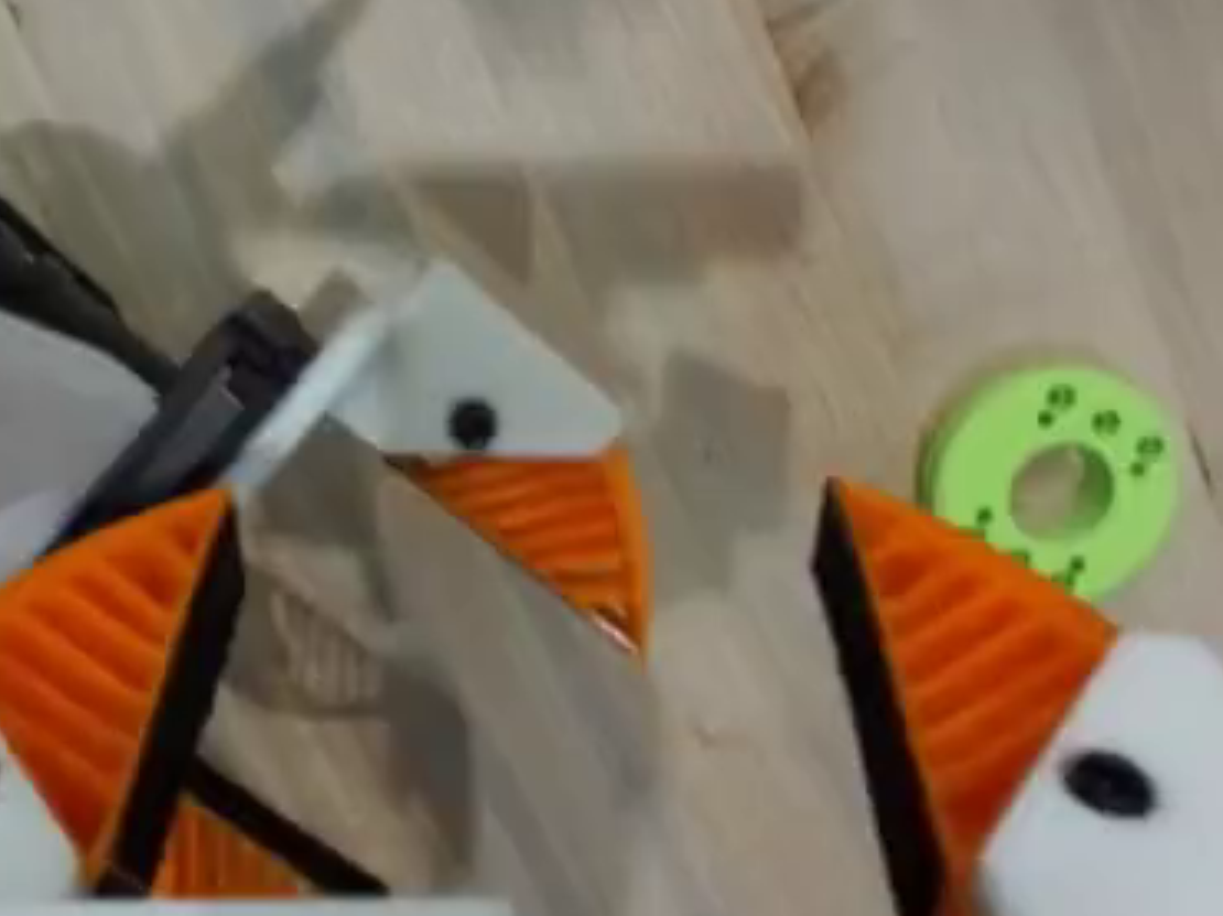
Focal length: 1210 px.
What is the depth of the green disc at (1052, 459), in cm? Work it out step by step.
Actual size ~ 8.8 cm
Endpoints: (959, 407), (1169, 526)
Size in the image = sqrt((1169 - 959)**2 + (526 - 407)**2) = 241 px
Distance from the camera = focal length * actual size / size in the image = 1210 * 8.8 / 241 = 44.2 cm
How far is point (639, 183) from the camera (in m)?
0.419
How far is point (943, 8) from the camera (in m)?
0.409
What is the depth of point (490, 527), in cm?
26.9
